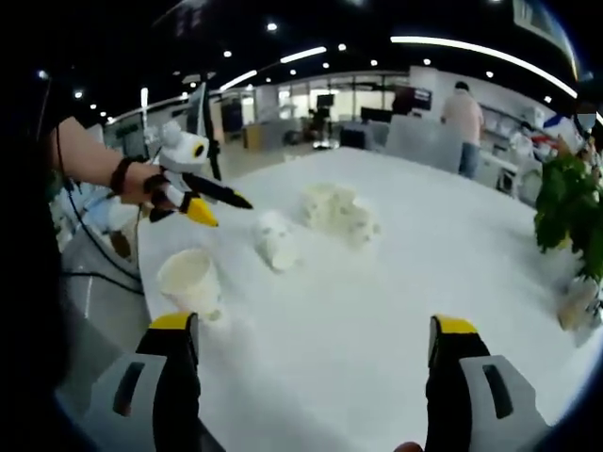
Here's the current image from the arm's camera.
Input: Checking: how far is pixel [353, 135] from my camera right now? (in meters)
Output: 4.207 m
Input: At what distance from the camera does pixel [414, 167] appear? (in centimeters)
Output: 86.5 cm
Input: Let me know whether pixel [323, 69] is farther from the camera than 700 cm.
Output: no
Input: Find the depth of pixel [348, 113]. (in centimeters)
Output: 489.4 cm
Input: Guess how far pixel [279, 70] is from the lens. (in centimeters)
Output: 450.7 cm
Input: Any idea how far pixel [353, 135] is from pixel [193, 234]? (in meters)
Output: 4.559 m
